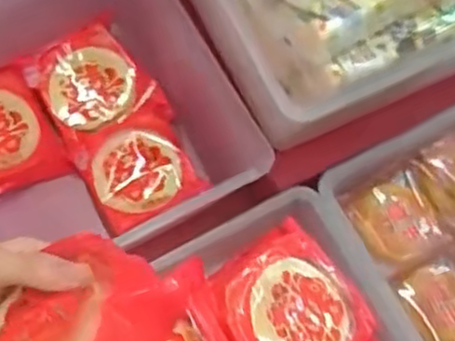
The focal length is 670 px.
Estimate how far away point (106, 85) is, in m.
0.739
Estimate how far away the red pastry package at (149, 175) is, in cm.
72.7
